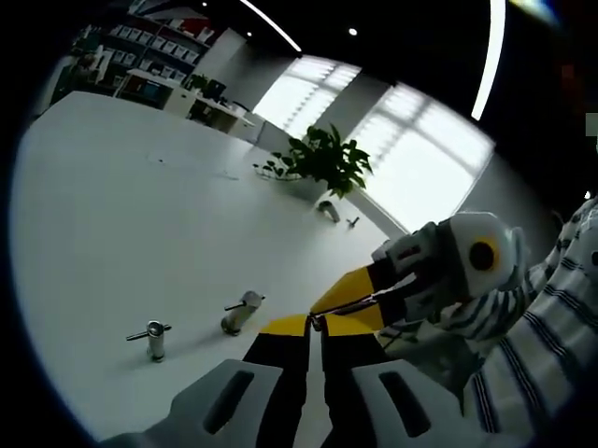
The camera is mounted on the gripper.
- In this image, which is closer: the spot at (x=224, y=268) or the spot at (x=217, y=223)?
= spot at (x=224, y=268)
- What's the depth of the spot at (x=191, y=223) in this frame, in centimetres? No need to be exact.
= 29
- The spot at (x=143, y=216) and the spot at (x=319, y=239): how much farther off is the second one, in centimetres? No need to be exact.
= 39
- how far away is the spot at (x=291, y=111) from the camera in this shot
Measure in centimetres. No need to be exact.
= 321
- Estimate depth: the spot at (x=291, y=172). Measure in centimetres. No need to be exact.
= 79
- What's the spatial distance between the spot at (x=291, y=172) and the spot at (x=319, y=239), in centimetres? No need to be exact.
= 34
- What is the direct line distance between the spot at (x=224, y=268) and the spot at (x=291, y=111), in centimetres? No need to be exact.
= 371
